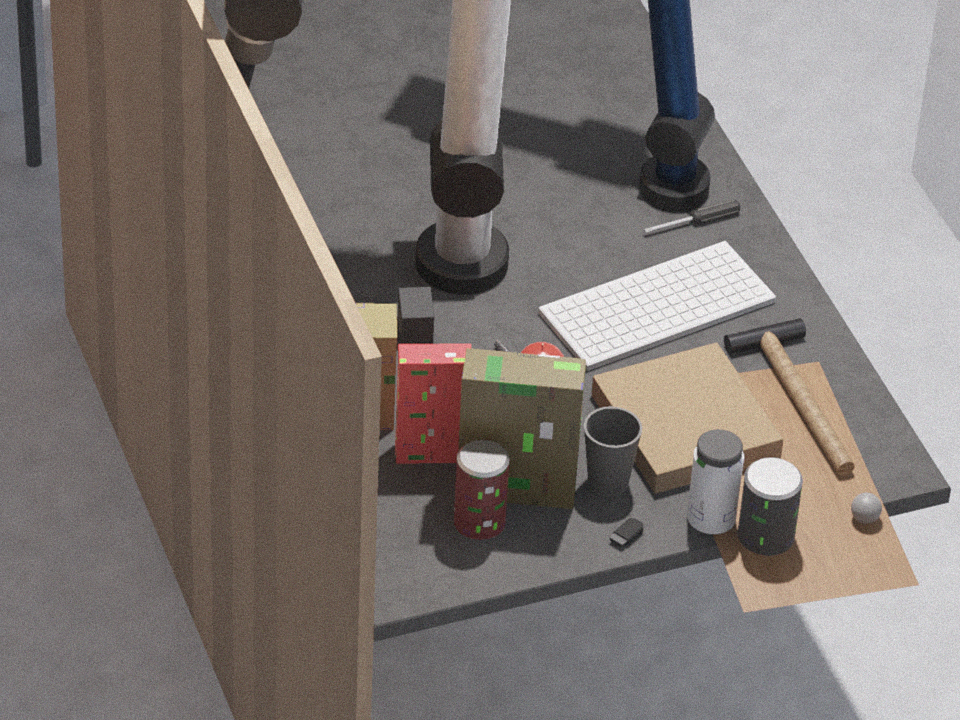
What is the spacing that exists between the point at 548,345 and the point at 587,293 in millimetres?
166

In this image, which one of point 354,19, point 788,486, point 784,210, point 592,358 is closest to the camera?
point 788,486

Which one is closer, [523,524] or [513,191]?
[523,524]

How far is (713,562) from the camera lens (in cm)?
569.1

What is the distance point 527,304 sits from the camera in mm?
5021

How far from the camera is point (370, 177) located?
17.072 ft

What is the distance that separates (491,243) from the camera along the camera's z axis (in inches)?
199.12

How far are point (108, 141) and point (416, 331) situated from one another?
71.7 cm

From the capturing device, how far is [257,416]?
4841mm

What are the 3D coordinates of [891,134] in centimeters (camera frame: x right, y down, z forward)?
(72.4, -39.7, 647.0)

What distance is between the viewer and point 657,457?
15.623ft

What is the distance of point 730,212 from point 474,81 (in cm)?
52.8

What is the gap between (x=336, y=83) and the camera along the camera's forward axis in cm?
535.5

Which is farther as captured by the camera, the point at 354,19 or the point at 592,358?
the point at 354,19

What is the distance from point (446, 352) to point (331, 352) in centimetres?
32.7

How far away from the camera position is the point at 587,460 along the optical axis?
186.37 inches

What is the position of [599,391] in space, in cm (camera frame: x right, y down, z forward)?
(15.8, 4.2, 486.2)
